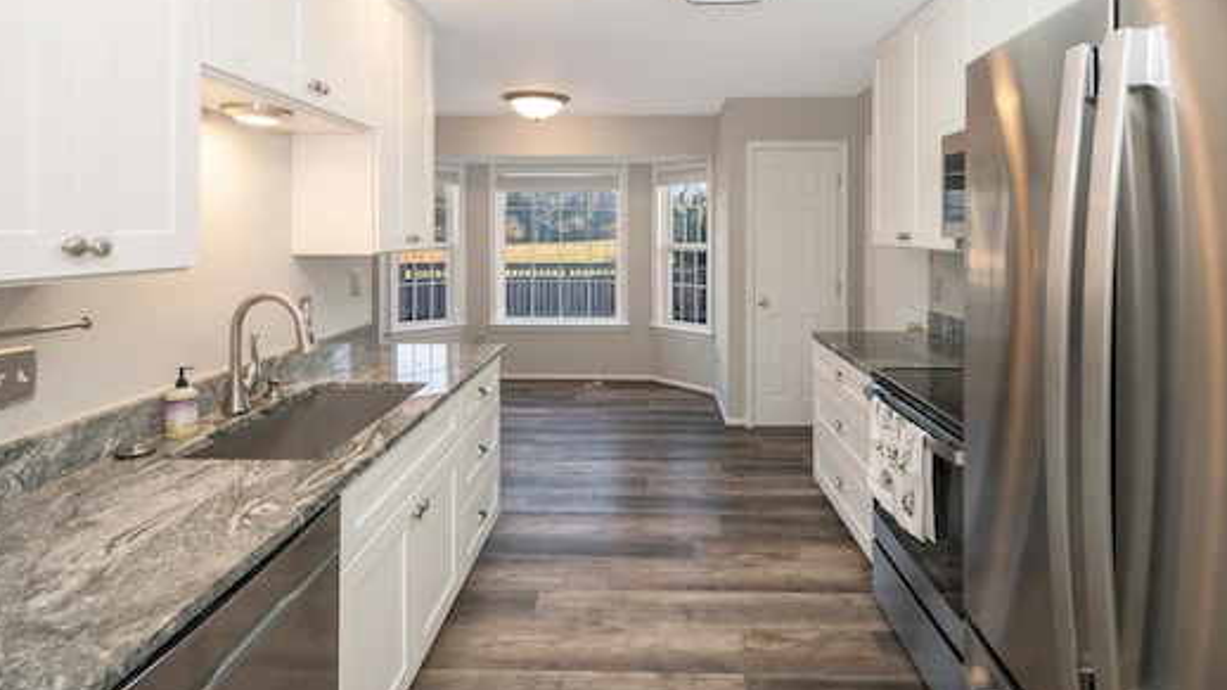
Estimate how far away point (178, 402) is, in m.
1.594
